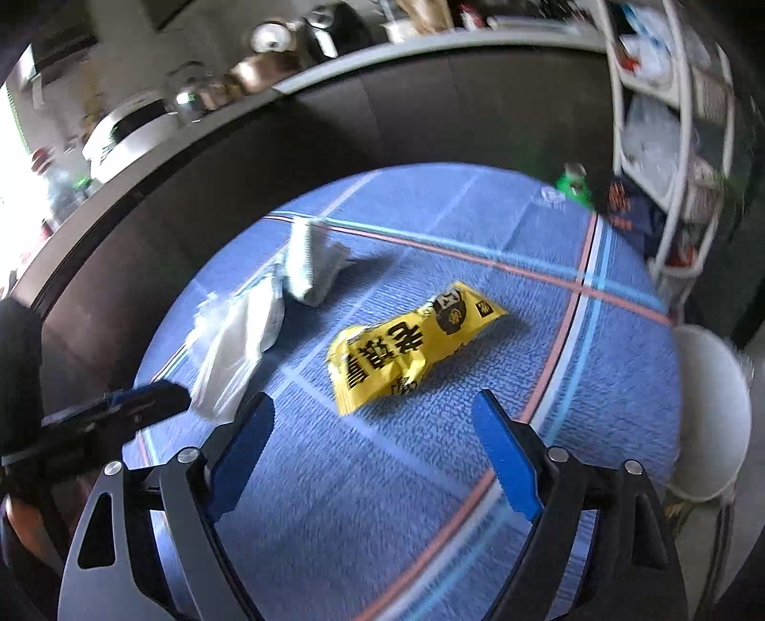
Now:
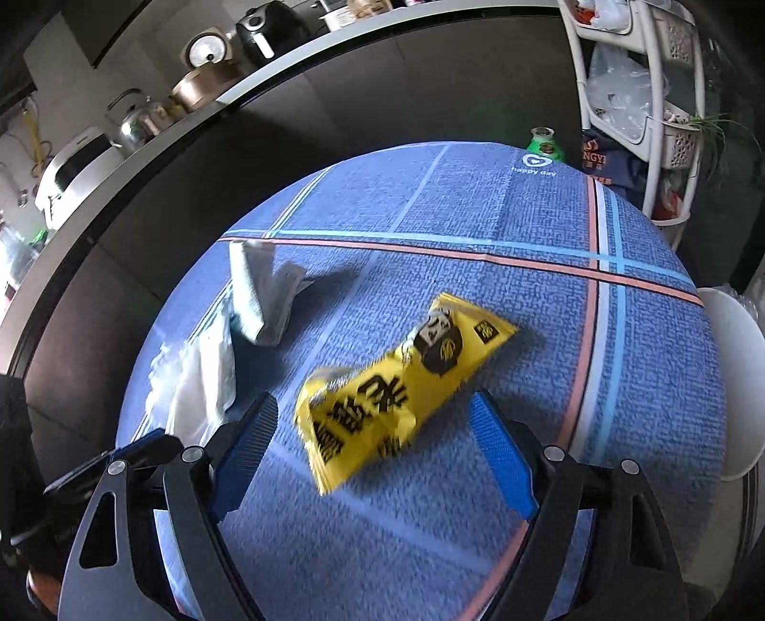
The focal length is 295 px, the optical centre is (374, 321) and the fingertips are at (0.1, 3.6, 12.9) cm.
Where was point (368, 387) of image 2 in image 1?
[395, 331]
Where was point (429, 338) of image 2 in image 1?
[443, 303]
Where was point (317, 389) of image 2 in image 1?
[355, 331]
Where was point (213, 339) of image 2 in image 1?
[263, 292]
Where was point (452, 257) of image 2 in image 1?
[469, 260]
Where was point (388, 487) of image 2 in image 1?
[394, 418]
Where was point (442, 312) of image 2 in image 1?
[455, 289]
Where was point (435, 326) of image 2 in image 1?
[448, 297]
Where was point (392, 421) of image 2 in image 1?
[407, 361]
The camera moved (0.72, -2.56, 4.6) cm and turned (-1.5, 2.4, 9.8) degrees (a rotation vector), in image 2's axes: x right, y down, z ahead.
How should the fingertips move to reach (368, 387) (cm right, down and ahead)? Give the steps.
Same point in image 1: (395, 331)
Lens distortion: small
With the camera's turn undone = (395, 331) rotated by (1.5, -2.4, -9.8) degrees = (383, 321)
Parallax in y = 321 - 387 = -66 px
Pixels from centre = 321 - 321 = 0 px
Depth = (focal length · move down - pixels from centre · move ahead) / parallax = (295 · (-2.56) - 0 · 4.6) / (-66) = (-755.2 - 0) / (-66) = -755.2 / (-66) = 11.4 cm
Right of the camera = (x - centre x) · depth / focal length = (368 - 374) · 11.4 / 295 = -0.2 cm
Down from the camera = (y - centre y) · depth / focal length = (387 - 321) · 11.4 / 295 = 2.6 cm
Offset = (right, down, depth) - fingertips = (-0.2, 2.6, 11.4) - (0.1, 3.6, 12.9) = (-0.3, -1.0, -1.5) cm
Between the fingers? maybe
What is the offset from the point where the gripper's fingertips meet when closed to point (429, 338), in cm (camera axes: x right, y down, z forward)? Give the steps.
Same point in image 1: (443, 303)
Lens distortion: small
With the camera's turn undone = (443, 303) rotated by (1.5, -2.4, -9.8) degrees = (426, 285)
Parallax in y = 285 - 338 = -53 px
Pixels from centre = 285 - 321 = -36 px
Depth = (focal length · move down - pixels from centre · move ahead) / parallax = (295 · (-2.56) - (-36) · 4.6) / (-53) = (-755.2 - (-165.6)) / (-53) = -589.6 / (-53) = 11.1 cm
Right of the camera = (x - centre x) · depth / focal length = (429 - 374) · 11.1 / 295 = 2.1 cm
Down from the camera = (y - centre y) · depth / focal length = (338 - 321) · 11.1 / 295 = 0.6 cm
Offset = (right, down, depth) - fingertips = (2.1, 0.6, 11.1) - (0.1, 3.6, 12.9) = (2.0, -3.0, -1.8) cm
Between the fingers? no
